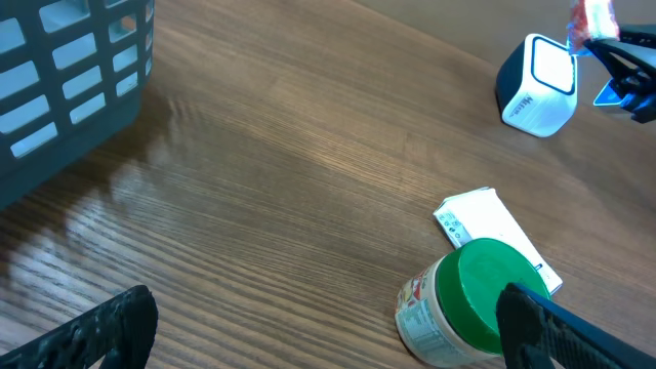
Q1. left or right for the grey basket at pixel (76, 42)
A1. left

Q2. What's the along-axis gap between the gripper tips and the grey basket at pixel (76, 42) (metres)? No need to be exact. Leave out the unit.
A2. 0.12

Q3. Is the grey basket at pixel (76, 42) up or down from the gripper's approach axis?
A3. up

